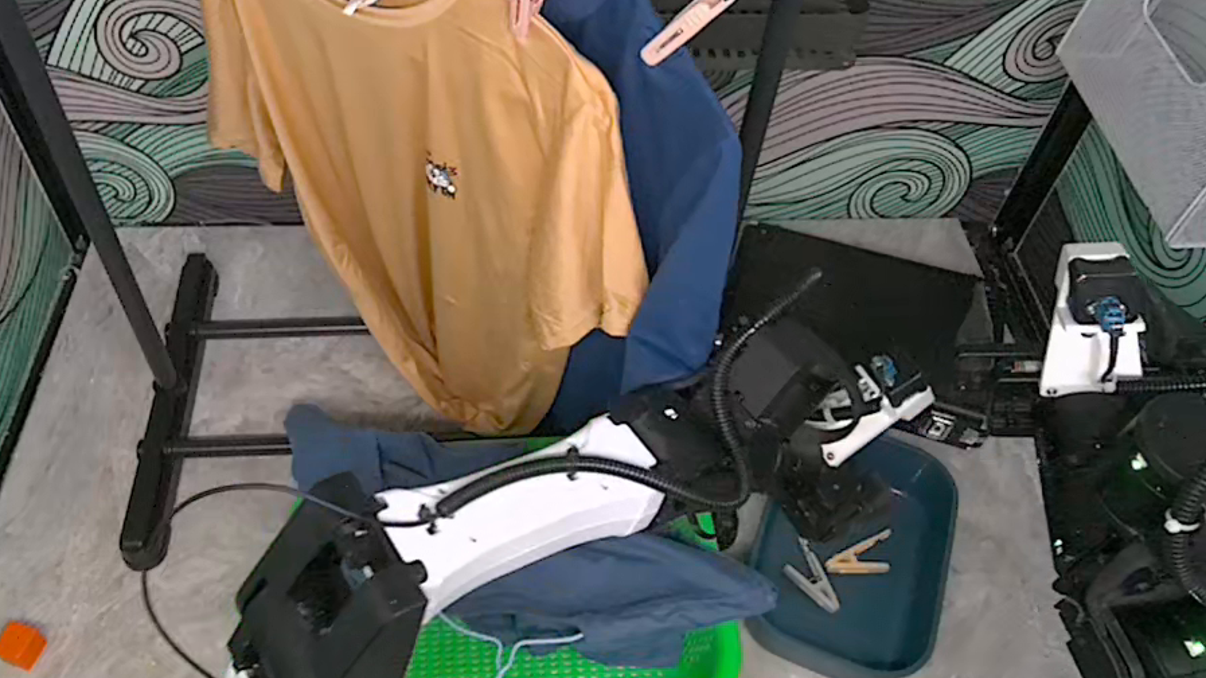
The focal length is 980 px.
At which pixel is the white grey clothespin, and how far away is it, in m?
(816, 581), 0.918 m
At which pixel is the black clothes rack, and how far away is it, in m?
(164, 447), 0.988 m
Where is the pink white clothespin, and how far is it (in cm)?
(675, 32), 59.7 cm
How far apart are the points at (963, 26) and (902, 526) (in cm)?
54.2
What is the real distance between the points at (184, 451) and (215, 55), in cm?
40.3
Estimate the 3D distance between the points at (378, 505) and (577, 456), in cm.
13.1
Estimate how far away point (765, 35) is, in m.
0.738
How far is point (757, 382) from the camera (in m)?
0.646
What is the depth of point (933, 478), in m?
0.919
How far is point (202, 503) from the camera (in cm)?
50.3
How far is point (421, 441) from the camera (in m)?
0.902
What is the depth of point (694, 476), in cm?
60.6
